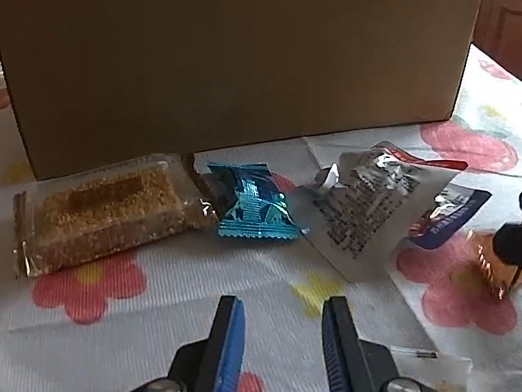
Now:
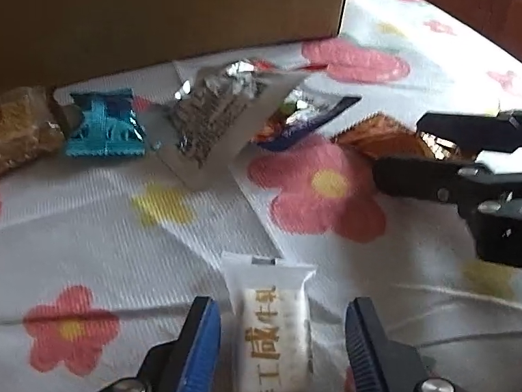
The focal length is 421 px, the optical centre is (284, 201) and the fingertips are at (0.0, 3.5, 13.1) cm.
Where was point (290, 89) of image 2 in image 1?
[440, 188]
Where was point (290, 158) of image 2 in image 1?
[434, 253]
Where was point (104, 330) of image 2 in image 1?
out of view
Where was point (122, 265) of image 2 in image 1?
[290, 353]
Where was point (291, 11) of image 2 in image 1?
[413, 96]
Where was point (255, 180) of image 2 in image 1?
[405, 274]
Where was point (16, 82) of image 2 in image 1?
[147, 145]
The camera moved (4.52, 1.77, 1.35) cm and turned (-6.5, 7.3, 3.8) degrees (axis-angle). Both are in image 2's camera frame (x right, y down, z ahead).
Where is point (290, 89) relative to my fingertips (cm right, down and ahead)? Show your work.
Match in image 1: (440, 188)
Lens distortion: too large to triangulate
Depth by eye ≈ 18.3 cm
Right of the camera = (x − centre x) × depth / focal length = (290 − 284) × 18.3 / 421 = 0.3 cm
Down from the camera = (y − centre y) × depth / focal length = (89 − 201) × 18.3 / 421 = -4.9 cm
Offset = (right, down, depth) − fingertips = (0.3, -4.9, 18.3) − (0.0, 3.5, 13.1) = (0.3, -8.4, 5.2) cm
Between the fingers? no
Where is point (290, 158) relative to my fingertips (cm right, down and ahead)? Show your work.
Match in image 1: (434, 253)
Lens distortion: small
Corrected for the turn = (434, 253) rotated by (6.5, -7.3, -3.8) degrees = (377, 196)
Parallax in x = 377 − 290 = 87 px
Pixels from centre = 377 − 284 = 93 px
Depth = (focal length × move right − pixels from centre × move ahead) / parallax = (421 × 4.52 − 93 × 1.35) / 87 = (1902.92 − 125.55) / 87 = 1777.37 / 87 = 20.4 cm
Right of the camera = (x − centre x) × depth / focal length = (290 − 284) × 20.4 / 421 = 0.3 cm
Down from the camera = (y − centre y) × depth / focal length = (158 − 201) × 20.4 / 421 = -2.1 cm
Offset = (right, down, depth) − fingertips = (0.3, -2.1, 20.4) − (0.0, 3.5, 13.1) = (0.3, -5.6, 7.3) cm
Between the fingers? no
